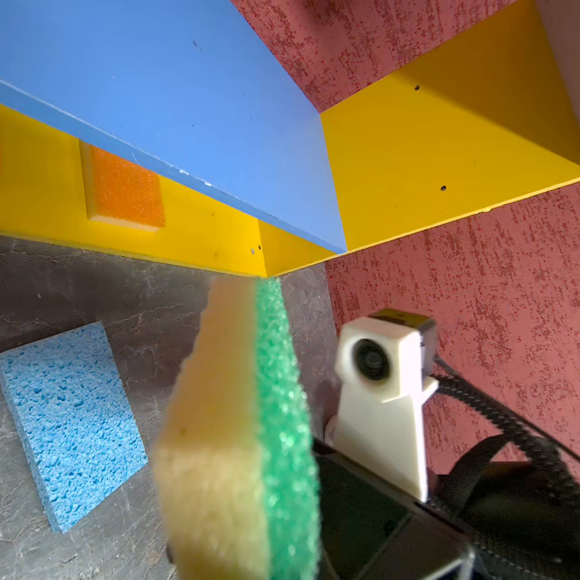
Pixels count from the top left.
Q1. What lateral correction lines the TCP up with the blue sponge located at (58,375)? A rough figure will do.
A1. 14 cm left.

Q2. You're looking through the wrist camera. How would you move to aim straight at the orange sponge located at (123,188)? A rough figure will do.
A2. 12 cm left and 3 cm up.

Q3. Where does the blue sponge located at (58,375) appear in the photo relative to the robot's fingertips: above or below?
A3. Above.

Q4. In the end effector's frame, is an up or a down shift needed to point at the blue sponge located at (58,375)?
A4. Down.

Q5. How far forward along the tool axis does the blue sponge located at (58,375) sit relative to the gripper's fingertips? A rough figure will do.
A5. 12 cm.

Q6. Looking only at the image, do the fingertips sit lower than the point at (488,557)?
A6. No.

